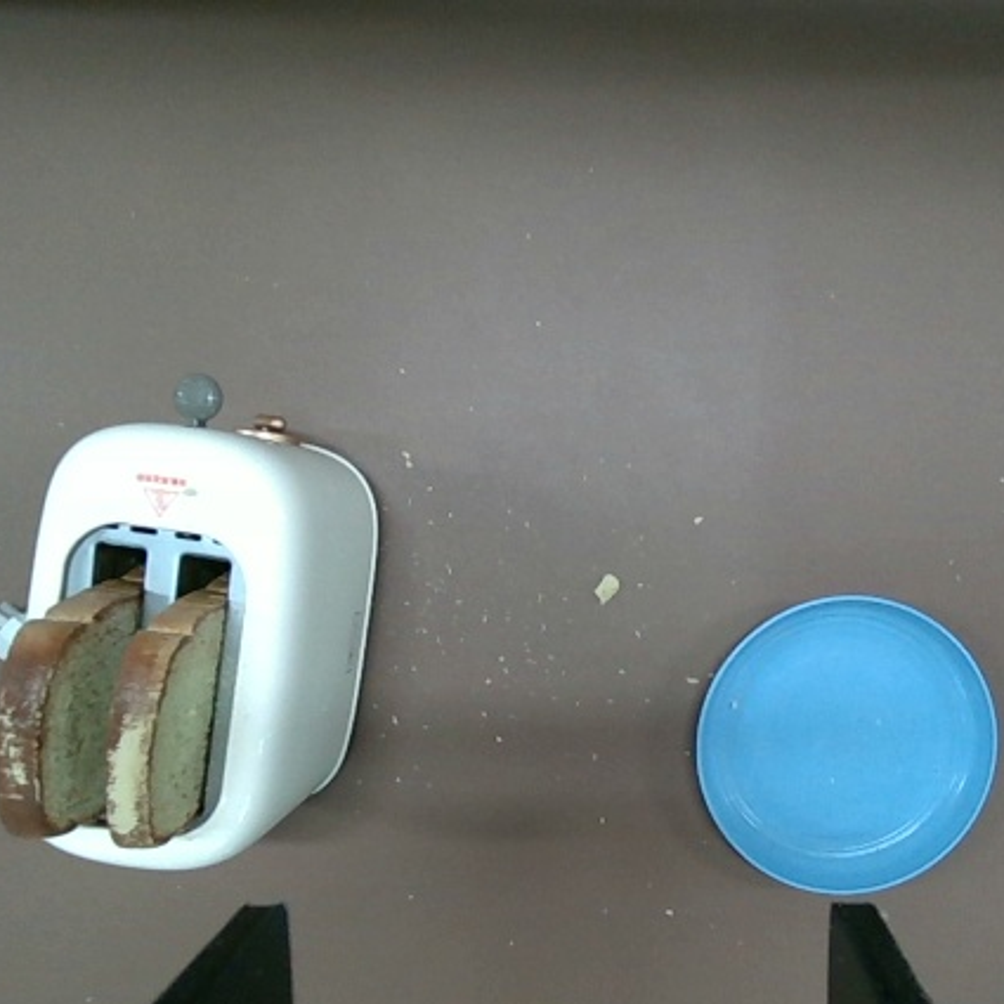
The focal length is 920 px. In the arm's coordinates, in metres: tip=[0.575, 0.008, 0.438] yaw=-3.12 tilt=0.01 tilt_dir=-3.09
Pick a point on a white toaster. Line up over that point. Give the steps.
White toaster: at (258, 506)
Spot straight below the gripper: (599, 611)
Offset right in the picture ≈ -0.161 m
Offset up in the picture ≈ 0.075 m
Picture right, in the arm's axes = (cos(yaw), sin(yaw)) = (cos(-3.12), sin(-3.12)) = (-1.000, -0.022)
Picture up, in the arm's axes = (-sin(yaw), cos(yaw)) = (0.022, -1.000)
Move = offset right × picture right + offset up × picture up = -0.161 × (-1.000, -0.022) + 0.075 × (0.022, -1.000) = (0.163, -0.071) m
Goal = tip + move = (0.575, 0.008) + (0.163, -0.071) = (0.738, -0.063) m
Length of the move = √(0.163² + (-0.071)²) = 0.178 m
Already lined up (within 0.02 m)? 0.178 ≥ 0.02, so no
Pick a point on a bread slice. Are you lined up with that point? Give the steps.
Bread slice: at (62, 660)
Spot straight below the gripper: (599, 611)
Offset right in the picture ≈ -0.224 m
Offset up in the picture ≈ 0.012 m (measured in the arm's xy plane; from this camera angle, the point appears below the landing spot)
Picture right, in the arm's axes = (cos(yaw), sin(yaw)) = (cos(-3.12), sin(-3.12)) = (-1.000, -0.022)
Picture up, in the arm's axes = (-sin(yaw), cos(yaw)) = (0.022, -1.000)
Move = offset right × picture right + offset up × picture up = -0.224 × (-1.000, -0.022) + 0.012 × (0.022, -1.000) = (0.224, -0.007) m
Goal = tip + move = (0.575, 0.008) + (0.224, -0.007) = (0.799, 0.001) m
Length of the move = √(0.224² + (-0.007)²) = 0.224 m
Lined up (within 0.02 m)? 0.224 ≥ 0.02, so no
